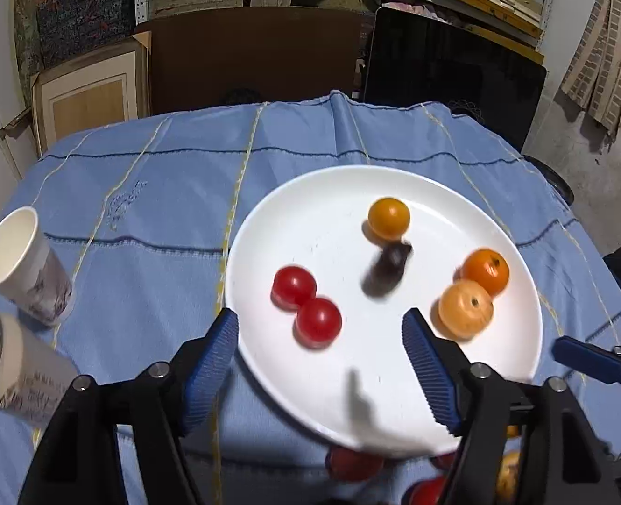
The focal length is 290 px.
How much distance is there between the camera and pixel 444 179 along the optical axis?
12.96 inches

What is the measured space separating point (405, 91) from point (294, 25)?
20.41 inches

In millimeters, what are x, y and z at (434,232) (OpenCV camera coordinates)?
(122, -19, 264)

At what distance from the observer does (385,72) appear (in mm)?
938

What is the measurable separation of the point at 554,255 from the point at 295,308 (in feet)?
0.990

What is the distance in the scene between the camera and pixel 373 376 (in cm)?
17.6

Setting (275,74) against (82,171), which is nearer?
(82,171)

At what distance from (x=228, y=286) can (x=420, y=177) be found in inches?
8.50

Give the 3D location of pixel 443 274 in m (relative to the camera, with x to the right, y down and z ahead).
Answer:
(0.117, 0.021, 0.235)

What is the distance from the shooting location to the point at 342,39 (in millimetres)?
882

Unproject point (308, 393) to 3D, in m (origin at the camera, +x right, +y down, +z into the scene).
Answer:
(-0.001, 0.084, 0.156)

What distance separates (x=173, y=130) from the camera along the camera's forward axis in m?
0.367

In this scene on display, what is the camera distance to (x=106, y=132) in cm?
37.0

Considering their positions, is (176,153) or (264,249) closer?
(264,249)

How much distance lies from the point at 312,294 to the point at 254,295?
39mm

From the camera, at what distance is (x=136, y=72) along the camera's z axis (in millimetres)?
777

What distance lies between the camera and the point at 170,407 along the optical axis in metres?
0.064

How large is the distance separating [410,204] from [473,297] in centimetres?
12.5

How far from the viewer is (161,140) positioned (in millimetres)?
350

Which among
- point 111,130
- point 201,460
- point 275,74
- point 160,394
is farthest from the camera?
point 275,74

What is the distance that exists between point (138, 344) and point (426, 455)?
0.663 feet

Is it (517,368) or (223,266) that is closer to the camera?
(517,368)

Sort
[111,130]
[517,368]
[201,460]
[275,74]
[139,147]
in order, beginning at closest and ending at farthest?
[201,460]
[517,368]
[139,147]
[111,130]
[275,74]
